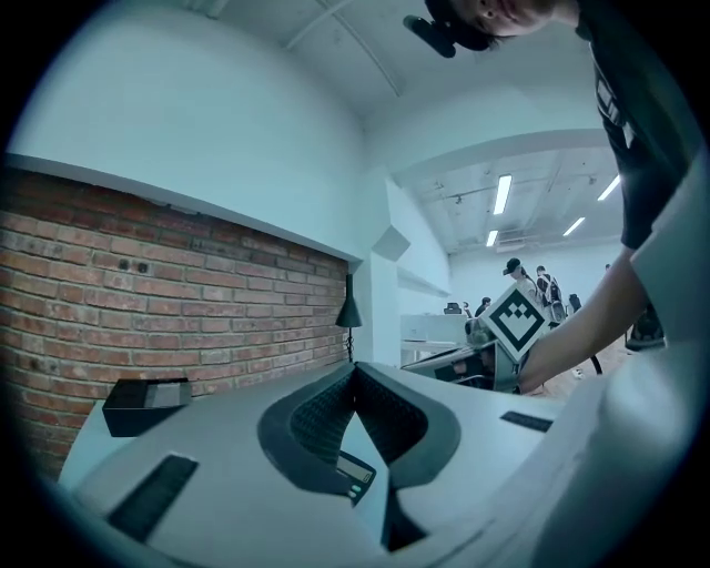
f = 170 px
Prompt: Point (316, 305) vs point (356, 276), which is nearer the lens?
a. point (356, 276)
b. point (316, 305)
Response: b

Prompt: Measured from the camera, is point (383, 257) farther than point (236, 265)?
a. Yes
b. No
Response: a

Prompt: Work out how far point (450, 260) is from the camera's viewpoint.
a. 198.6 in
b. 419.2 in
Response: a

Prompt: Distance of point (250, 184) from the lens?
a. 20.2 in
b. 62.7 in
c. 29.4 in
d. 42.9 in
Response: a

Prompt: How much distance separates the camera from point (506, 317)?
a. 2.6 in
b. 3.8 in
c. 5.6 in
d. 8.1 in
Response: c

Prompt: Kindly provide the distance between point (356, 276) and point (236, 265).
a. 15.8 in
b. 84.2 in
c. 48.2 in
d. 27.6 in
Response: d

